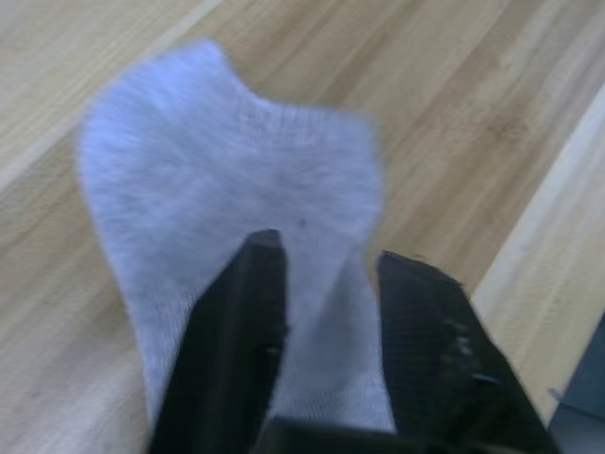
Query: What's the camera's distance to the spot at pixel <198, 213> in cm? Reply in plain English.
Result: Somewhere near 11.3 centimeters.
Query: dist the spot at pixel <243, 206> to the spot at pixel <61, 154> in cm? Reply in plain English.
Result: Somewhere around 6.1 centimeters.
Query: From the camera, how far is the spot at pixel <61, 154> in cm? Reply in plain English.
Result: The camera is 12.8 centimeters from the spot at pixel <61, 154>.
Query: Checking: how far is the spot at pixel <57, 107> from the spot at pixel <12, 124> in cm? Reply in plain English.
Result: The distance is about 1.4 centimeters.
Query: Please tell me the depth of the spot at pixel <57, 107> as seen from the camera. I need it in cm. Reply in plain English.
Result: Approximately 13.4 centimeters.
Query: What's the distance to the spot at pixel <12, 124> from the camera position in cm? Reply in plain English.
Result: Depth: 12.9 centimeters.
